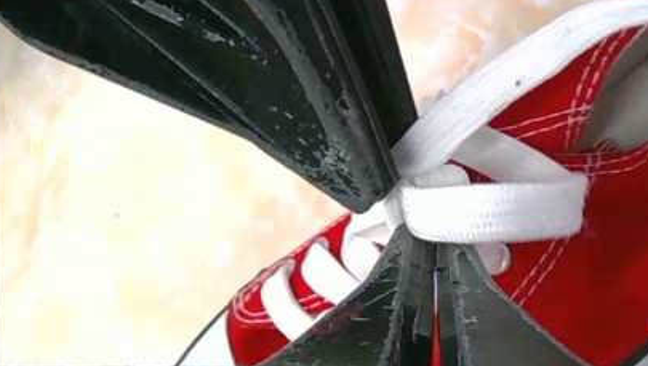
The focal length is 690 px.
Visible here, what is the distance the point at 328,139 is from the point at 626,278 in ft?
0.239

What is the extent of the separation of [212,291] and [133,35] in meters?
0.156

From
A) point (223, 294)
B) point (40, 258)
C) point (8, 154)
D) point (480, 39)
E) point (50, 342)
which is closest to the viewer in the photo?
point (480, 39)

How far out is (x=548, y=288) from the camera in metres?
0.159

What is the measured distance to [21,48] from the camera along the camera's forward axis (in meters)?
0.414

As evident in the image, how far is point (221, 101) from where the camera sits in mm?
136

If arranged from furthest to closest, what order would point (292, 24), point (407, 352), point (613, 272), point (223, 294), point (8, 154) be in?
1. point (8, 154)
2. point (223, 294)
3. point (613, 272)
4. point (292, 24)
5. point (407, 352)

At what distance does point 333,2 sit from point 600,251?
0.268 ft

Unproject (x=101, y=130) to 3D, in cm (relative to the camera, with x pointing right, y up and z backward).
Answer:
(-10.2, 2.6, -34.9)

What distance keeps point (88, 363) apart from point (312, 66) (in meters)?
0.225

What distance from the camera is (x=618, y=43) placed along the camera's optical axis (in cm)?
13.5

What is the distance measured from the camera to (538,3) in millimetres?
233

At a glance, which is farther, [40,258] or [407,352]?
[40,258]

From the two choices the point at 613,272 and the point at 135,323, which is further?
the point at 135,323

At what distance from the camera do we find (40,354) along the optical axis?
0.320 metres

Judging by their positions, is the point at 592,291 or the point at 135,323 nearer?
the point at 592,291

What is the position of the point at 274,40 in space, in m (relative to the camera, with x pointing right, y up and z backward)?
(-0.008, 0.024, -0.118)

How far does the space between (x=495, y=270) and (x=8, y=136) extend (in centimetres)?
30.7

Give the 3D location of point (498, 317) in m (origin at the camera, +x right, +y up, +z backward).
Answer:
(0.024, -0.018, -0.092)

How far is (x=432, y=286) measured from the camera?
11.4 cm

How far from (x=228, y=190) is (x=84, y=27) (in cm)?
15.6

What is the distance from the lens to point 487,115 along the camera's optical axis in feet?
0.443

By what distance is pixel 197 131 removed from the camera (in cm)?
31.0
